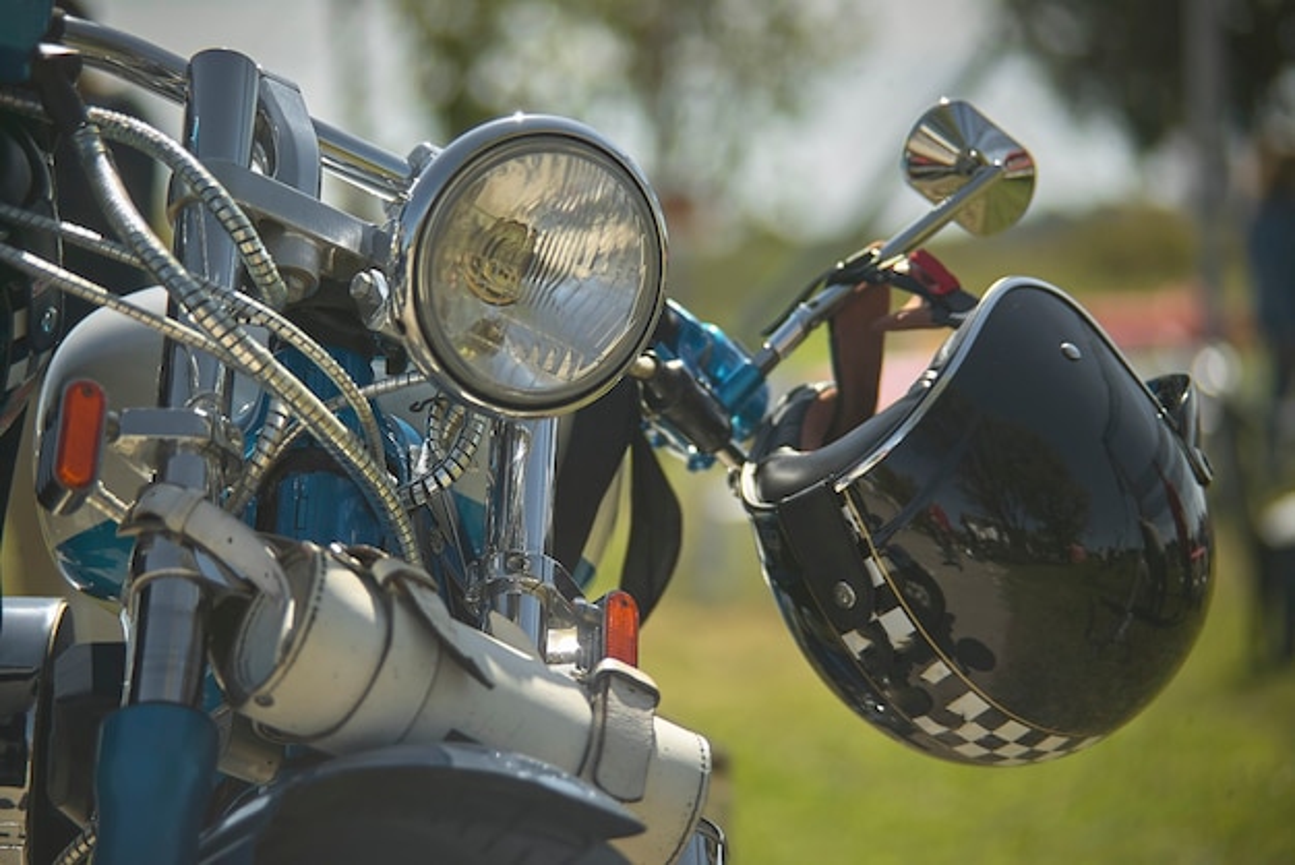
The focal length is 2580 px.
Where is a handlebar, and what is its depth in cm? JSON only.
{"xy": [174, 87], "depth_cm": 163.9}
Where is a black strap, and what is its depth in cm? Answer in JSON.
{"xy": [594, 481], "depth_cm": 180.2}
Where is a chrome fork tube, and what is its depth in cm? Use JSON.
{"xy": [189, 392], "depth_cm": 143.3}
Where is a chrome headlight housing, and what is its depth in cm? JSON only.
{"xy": [528, 265], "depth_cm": 143.7}
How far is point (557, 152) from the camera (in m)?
1.423
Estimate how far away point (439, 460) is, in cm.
151.8
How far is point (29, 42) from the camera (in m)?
1.479
